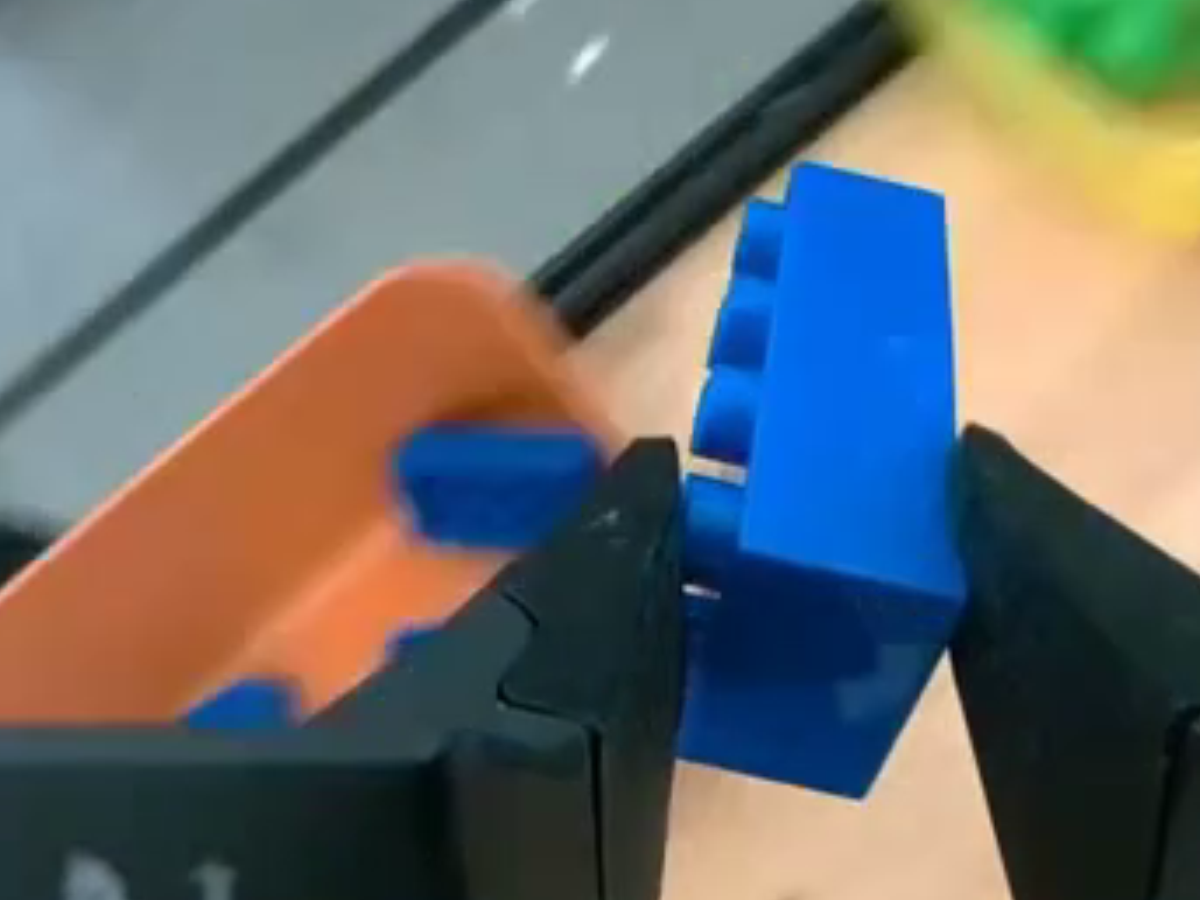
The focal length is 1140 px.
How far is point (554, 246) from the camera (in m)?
1.46
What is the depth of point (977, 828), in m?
0.28
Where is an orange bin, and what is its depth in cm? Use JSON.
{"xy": [246, 572], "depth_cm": 34.4}
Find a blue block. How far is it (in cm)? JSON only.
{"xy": [820, 555], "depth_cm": 9.2}
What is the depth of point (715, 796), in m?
0.30
